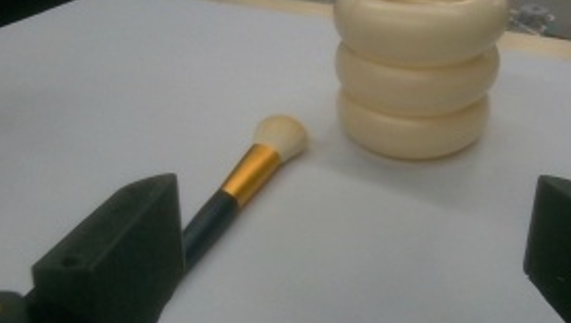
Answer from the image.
**Question:** Find the real distance, not the image one, between the surface at (305, 88) and the surface at (115, 228).
**Answer:** 31.5 cm

**Question:** Find the real distance, not the image one, between the surface at (113, 161) and the surface at (282, 128).
**Answer:** 12.2 cm

**Question:** Find the real distance, not the image one, between the surface at (230, 201) and the surface at (371, 307).
**Answer:** 9.7 cm

